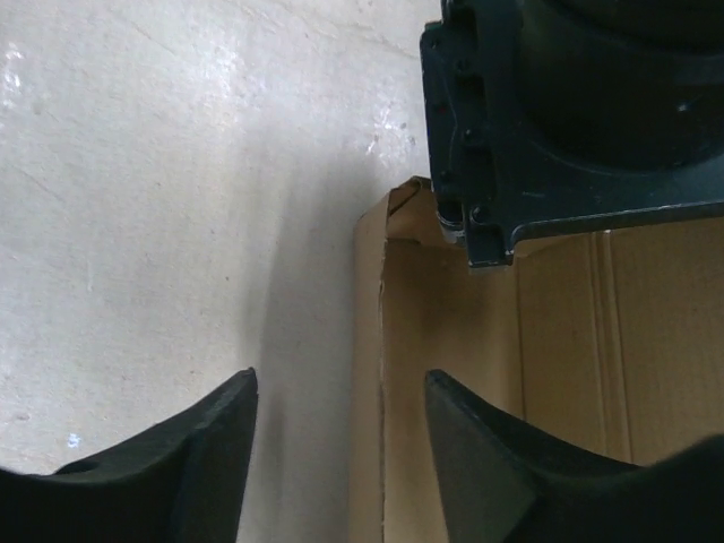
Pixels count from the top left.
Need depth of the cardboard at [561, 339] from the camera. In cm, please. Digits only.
22.2
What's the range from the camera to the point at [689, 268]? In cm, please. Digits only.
17.2
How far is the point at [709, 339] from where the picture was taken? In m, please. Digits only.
0.166
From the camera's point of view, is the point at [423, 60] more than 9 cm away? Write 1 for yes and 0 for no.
1
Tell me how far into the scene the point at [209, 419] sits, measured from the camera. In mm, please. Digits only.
98
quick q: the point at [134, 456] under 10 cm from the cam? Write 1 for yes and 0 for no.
1
